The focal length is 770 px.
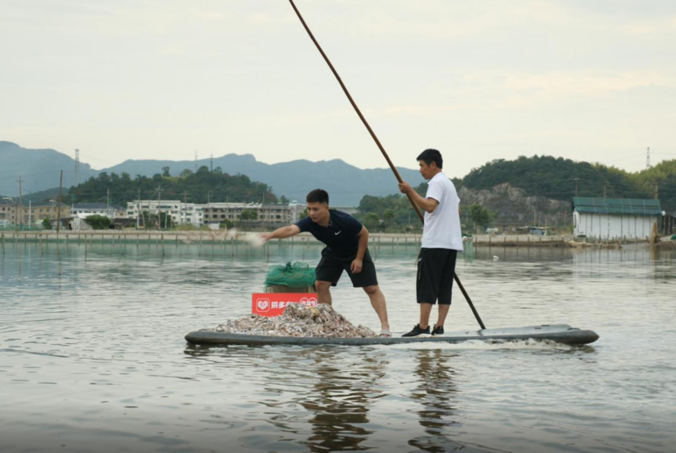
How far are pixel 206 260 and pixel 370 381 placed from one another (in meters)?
38.4

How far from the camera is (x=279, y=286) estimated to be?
10.5 m

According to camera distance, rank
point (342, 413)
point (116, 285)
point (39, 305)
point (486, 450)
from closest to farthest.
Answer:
point (486, 450) < point (342, 413) < point (39, 305) < point (116, 285)

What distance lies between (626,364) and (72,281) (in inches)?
706

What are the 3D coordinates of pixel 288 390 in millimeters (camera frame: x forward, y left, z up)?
(6348, 407, -1362)

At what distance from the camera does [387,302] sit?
53.2 feet

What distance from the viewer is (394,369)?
743 centimetres

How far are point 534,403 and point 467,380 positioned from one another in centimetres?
104

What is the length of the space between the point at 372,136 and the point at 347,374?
139 inches

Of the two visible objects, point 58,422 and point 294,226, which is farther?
point 294,226

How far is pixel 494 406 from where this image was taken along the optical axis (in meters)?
5.81

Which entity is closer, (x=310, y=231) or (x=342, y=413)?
(x=342, y=413)

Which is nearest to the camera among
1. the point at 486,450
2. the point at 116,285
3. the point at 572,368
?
the point at 486,450

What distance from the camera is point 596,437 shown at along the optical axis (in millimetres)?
4906

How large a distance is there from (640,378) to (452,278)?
2.54 meters

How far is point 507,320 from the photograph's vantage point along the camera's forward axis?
12.5 m

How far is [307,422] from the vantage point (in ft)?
17.3

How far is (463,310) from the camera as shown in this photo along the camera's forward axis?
14.4 metres

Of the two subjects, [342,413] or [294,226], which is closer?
[342,413]

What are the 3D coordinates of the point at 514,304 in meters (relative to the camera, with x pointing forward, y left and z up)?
(15.44, -3.56, -1.57)

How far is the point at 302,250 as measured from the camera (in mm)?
75688

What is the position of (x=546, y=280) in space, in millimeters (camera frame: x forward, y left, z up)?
(24328, -6631, -1720)

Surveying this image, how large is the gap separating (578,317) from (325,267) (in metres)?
5.63
